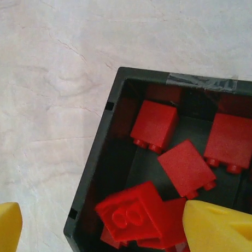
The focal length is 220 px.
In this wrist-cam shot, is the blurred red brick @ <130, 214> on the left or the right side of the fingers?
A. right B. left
A.
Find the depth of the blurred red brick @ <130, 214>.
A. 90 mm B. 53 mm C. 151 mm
C.
